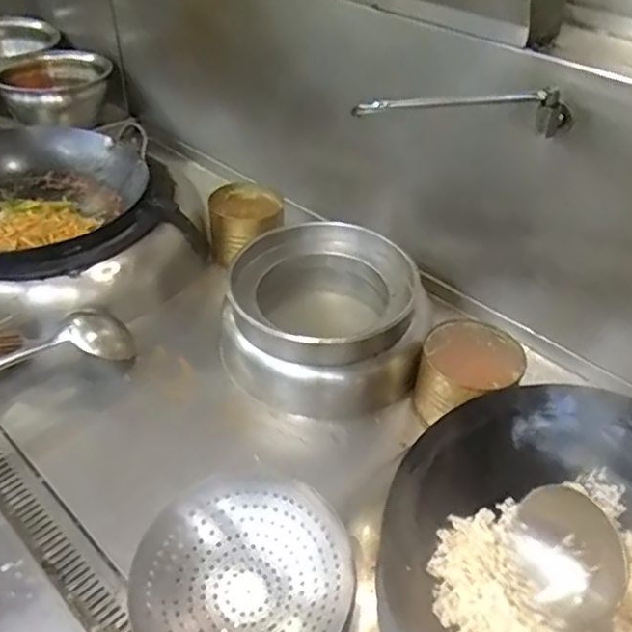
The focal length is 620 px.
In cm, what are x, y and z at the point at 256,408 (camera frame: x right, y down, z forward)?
(-9.7, 15.0, 99.7)

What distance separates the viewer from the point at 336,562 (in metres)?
0.736

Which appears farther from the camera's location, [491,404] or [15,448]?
[15,448]

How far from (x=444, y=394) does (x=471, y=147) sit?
47.4 cm

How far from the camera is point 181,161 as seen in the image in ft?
5.794

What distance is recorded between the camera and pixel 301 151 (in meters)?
1.989

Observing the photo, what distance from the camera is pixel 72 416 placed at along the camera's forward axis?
3.304ft

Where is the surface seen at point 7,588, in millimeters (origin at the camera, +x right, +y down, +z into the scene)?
(-359, 317, 720)

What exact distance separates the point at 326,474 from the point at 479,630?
0.379 m

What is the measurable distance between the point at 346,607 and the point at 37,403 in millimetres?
618

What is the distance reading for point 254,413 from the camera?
0.988m

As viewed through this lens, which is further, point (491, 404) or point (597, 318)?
point (597, 318)

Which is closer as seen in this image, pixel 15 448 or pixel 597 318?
pixel 15 448

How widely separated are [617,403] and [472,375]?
214 millimetres

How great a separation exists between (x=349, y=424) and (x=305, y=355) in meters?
0.150

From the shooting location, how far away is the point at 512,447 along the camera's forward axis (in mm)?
763

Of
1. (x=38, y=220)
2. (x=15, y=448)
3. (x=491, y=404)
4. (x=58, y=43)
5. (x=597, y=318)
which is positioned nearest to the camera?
(x=491, y=404)

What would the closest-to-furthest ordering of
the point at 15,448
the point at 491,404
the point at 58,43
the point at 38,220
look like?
the point at 491,404, the point at 15,448, the point at 38,220, the point at 58,43

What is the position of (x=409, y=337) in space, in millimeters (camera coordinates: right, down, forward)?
(159, 36, 1042)

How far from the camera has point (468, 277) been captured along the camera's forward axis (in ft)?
4.015

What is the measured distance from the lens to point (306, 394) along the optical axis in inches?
40.04

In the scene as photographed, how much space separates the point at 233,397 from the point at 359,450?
226 millimetres

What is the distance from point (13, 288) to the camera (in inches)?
43.08
